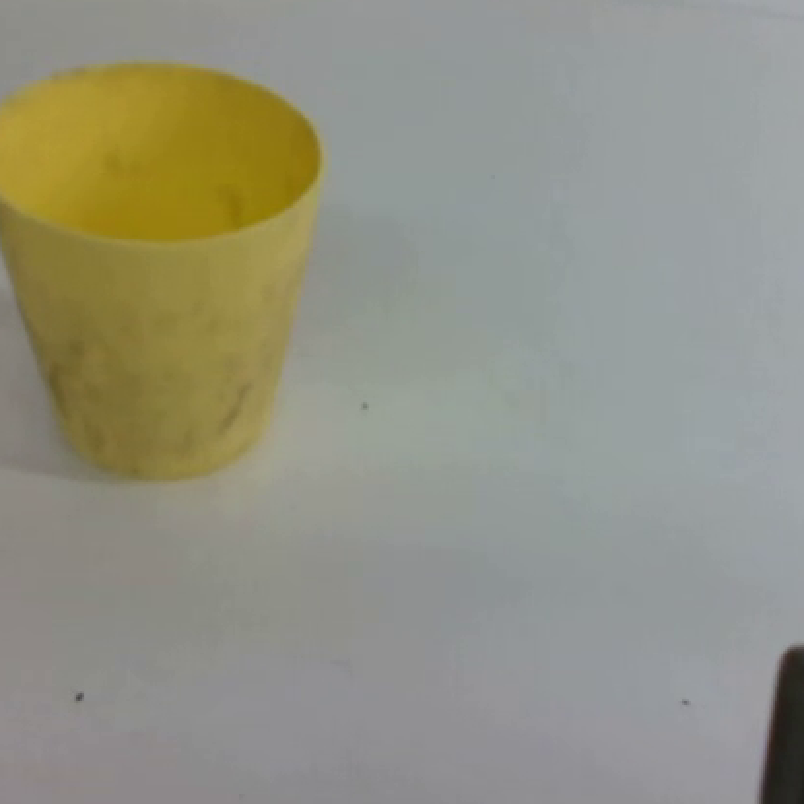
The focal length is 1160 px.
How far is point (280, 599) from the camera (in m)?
0.283
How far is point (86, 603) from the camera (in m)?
0.277
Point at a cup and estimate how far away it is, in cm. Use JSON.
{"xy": [152, 274], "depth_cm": 24.8}
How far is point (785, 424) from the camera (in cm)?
34.7
